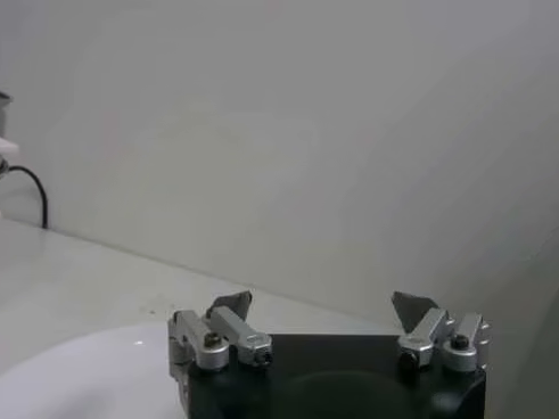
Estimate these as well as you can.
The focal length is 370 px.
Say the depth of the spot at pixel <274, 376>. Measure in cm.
The camera sees the spot at pixel <274, 376> at a depth of 13.7 cm.
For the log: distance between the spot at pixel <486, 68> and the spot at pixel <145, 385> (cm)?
The 3D distance between the spot at pixel <486, 68> and the spot at pixel <145, 385> comes to 56.7 cm.
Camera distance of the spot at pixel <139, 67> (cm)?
The range from the camera to the spot at pixel <139, 67> is 58.8 cm.
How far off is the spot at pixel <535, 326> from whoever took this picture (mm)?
In this image, the depth of the spot at pixel <535, 326> is roughly 557 mm.
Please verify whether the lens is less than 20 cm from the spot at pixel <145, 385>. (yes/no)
no
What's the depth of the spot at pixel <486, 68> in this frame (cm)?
Measured from the camera, the spot at pixel <486, 68> is 49.7 cm away.
